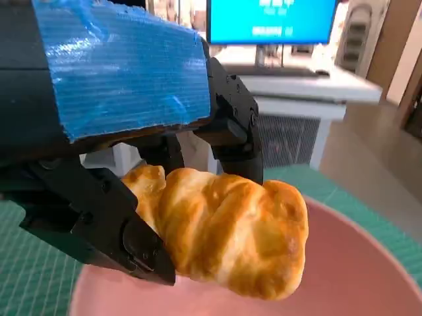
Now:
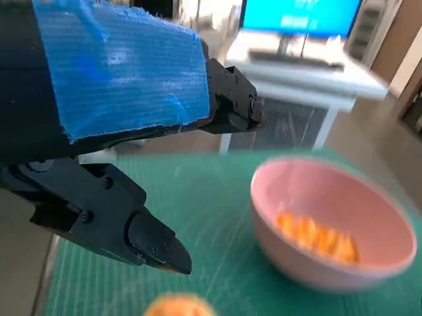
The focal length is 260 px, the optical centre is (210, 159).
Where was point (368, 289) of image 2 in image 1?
out of view
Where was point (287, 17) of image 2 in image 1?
[258, 26]
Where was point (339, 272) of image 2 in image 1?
out of view
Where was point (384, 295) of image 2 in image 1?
out of view
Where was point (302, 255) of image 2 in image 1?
out of view
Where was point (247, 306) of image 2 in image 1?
out of view
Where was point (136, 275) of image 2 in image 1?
out of view
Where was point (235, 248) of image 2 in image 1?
out of view
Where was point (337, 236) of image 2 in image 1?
out of view
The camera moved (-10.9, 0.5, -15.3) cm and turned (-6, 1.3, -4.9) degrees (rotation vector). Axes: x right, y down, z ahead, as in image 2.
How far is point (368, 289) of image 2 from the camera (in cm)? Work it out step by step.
In image 1: out of view, so can't triangulate
Depth by eye ≈ 32.7 cm
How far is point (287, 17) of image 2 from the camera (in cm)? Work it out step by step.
In image 1: (258, 26)
Lens distortion: small
Without the rotation = (258, 26) rotated by (6, -1.3, 4.9) degrees = (268, -5)
Disparity in y = -5 - 17 = -22 px
Pixels from centre = -5 - 159 = -164 px
Depth = (focal length × move down - pixels from centre × move ahead) / disparity = (260 × 0.5 - (-164) × (-15.3)) / (-22) = (130 - 2509.2) / (-22) = -2379.2 / (-22) = 108.1 cm
